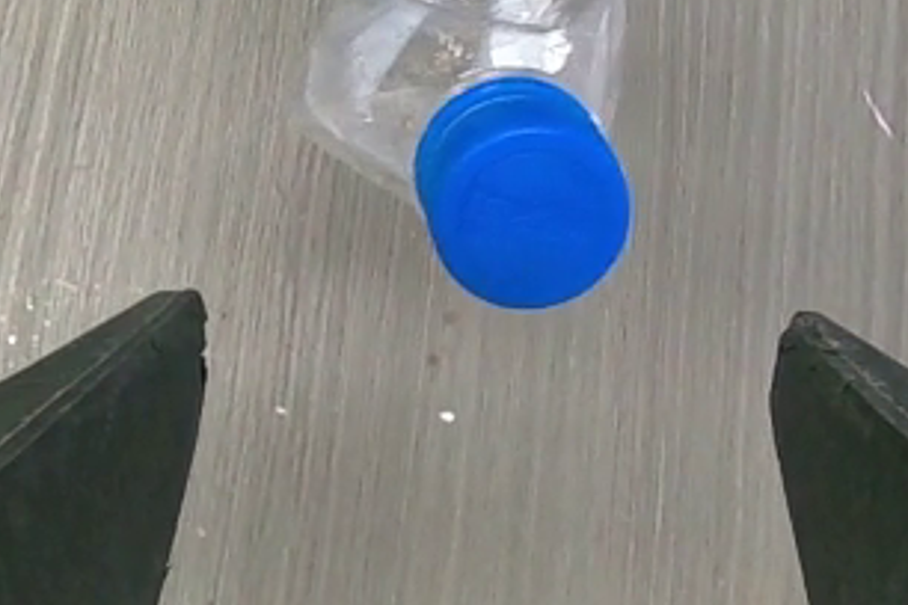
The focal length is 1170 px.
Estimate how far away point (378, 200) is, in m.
0.440
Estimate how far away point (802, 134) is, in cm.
50.7
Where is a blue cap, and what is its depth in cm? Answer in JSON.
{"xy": [520, 182], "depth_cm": 16.3}
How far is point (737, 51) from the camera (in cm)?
50.2
